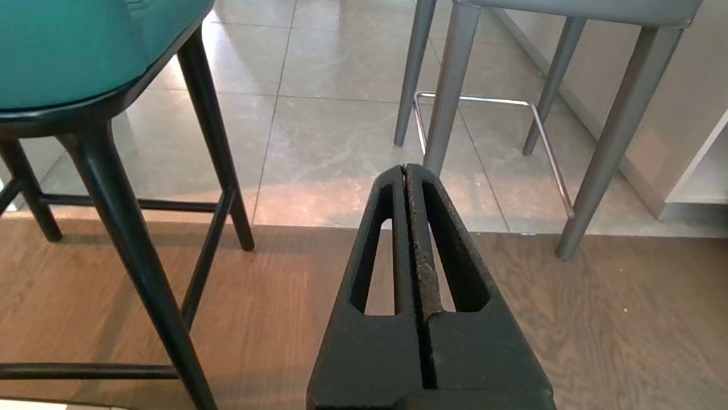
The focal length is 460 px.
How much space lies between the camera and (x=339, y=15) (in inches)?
80.76

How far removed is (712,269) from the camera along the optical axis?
41.15 inches

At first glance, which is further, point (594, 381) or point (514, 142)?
point (514, 142)

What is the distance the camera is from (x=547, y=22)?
64.61 inches

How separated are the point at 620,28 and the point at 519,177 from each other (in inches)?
19.47

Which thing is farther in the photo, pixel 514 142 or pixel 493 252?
pixel 514 142

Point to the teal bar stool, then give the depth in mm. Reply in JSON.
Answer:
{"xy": [34, 22], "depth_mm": 297}

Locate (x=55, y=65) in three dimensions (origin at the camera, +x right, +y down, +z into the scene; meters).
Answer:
(-0.223, -0.101, 0.325)

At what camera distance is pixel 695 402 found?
79.4 cm

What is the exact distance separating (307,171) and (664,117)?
871 mm

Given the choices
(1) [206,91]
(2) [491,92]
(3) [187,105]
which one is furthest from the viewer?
(2) [491,92]

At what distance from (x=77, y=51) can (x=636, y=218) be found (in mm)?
1234

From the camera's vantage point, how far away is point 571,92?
4.859 feet

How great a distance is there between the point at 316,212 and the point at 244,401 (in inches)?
17.76

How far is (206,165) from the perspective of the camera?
3.790 feet

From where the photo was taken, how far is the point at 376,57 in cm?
174.5

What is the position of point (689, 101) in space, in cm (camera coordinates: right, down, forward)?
(71.6, -22.8, 97.8)

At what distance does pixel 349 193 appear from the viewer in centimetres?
112.8
